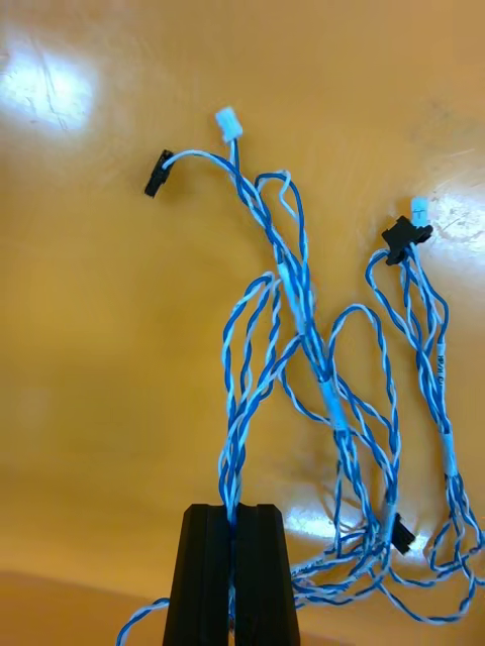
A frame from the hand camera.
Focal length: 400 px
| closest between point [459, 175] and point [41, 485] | point [459, 175] |
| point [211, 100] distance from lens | 4 inches |
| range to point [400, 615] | 7 inches |
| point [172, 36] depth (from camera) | 4 inches |
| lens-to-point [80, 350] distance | 5 inches |
